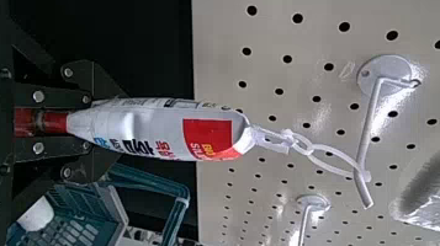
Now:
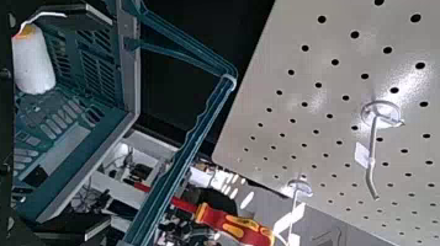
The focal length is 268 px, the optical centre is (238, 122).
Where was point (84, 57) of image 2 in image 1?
[72, 193]
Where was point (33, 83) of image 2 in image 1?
[35, 223]
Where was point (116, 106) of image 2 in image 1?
[107, 220]
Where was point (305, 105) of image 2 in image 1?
[251, 201]
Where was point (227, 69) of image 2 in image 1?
[179, 191]
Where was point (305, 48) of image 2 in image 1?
[232, 168]
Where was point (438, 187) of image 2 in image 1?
[388, 242]
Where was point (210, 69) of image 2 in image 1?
[166, 192]
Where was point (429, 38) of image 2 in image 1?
[314, 156]
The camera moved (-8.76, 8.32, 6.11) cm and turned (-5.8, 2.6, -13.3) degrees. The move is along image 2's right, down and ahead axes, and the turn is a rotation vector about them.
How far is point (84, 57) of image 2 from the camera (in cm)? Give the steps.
In image 1: (72, 193)
Lens distortion: small
With the camera's turn undone = (72, 193) rotated by (5.8, -2.6, 13.3) degrees = (48, 125)
Parallax in y = 125 − 57 = 68 px
Pixels from centre = 125 − 122 = 3 px
Depth = (focal length × move down − pixels from centre × move ahead) ÷ parallax = (268 × 8.32 − 3 × 6.11) ÷ 68 = (2229.76 − 18.33) ÷ 68 = 2211.43 ÷ 68 = 32.5 cm
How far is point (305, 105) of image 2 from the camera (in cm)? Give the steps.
In image 1: (251, 201)
Lens distortion: small
With the camera's turn undone = (251, 201) rotated by (5.8, -2.6, 13.3) degrees = (224, 172)
Parallax in x = 224 − 305 = -81 px
Pixels from centre = 224 − 238 = -14 px
Depth = (focal length × move right − pixels from centre × move ahead) ÷ parallax = (268 × (-8.76) − (-14) × 6.11) ÷ (-81) = (-2347.68 − (-85.54)) ÷ (-81) = -2262.14 ÷ (-81) = 27.9 cm
